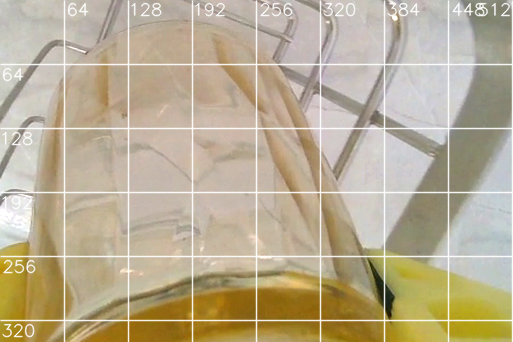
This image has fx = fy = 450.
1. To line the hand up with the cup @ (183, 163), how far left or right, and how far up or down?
left: 3 mm, then up: 32 mm
